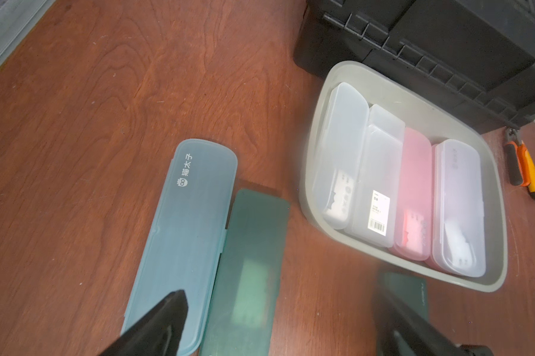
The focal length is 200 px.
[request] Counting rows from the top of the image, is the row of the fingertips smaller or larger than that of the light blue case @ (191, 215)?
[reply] Larger
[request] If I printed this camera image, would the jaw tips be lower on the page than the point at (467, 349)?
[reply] No
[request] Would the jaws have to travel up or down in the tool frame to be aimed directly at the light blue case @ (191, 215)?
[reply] Down
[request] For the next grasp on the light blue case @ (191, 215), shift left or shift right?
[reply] Left
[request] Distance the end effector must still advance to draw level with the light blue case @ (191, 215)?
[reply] About 0.123 m
